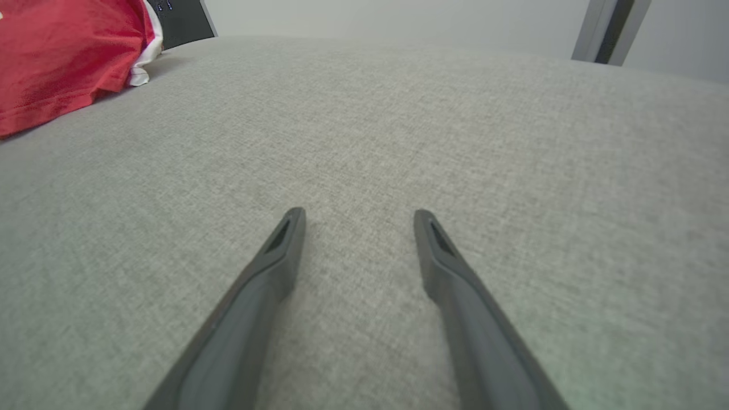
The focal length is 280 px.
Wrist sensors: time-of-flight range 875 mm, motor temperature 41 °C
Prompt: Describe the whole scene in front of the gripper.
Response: Two dark grey gripper fingers reach over a broad, mostly empty surface covered in speckled light grey material. A red cloth with a whitish edge lies at the upper left, next to part of a dark object. Behind the surface is a pale background with a dark vertical strip toward the right.

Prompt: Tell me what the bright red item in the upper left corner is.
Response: It is a piece of red fabric, possibly a garment.

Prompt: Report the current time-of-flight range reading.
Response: The time-of-flight range reading is 875 mm.

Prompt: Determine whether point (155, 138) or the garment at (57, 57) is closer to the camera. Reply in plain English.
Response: In the comparison between point (155, 138) and the garment at (57, 57), the closer to the camera is point (155, 138).

